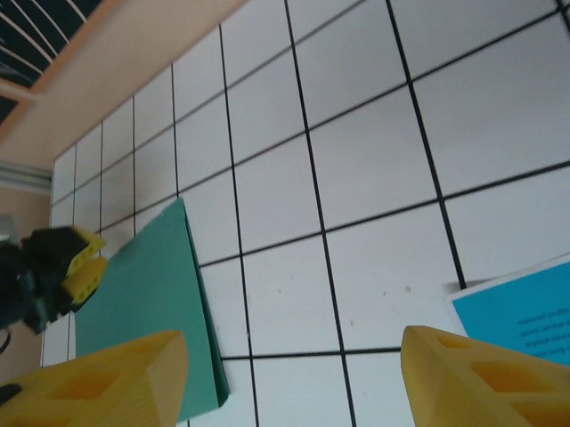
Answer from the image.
- What's the z-distance of the spot at (214, 346) from the camera? Measure in cm. Answer in JSON.
- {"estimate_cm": 36.3}
- Could you estimate how far the spot at (87, 152) is from the camera? Measure in cm. Answer in JSON.
- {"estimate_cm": 63.1}
- Tell me how far into the scene the spot at (284, 294) sits, measured from the camera. Measure in cm. Answer in JSON.
- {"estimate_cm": 32.3}
- distance from the spot at (512, 197) to the spot at (358, 264)? Measure in cm. Answer in JSON.
- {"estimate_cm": 11.7}
- farther from camera: the spot at (512, 197) or the spot at (354, 114)? Answer in JSON.
- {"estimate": "spot at (354, 114)"}
